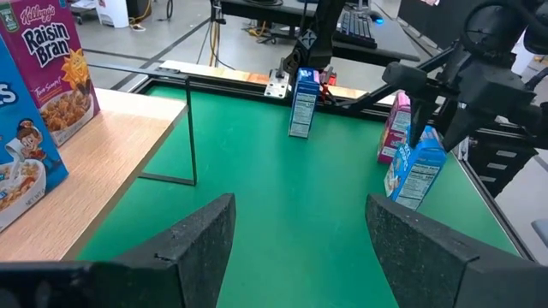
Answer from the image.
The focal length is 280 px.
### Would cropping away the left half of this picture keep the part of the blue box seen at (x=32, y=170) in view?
no

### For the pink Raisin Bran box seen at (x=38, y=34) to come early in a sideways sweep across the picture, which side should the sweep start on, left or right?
left

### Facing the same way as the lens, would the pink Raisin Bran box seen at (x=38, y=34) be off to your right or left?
left

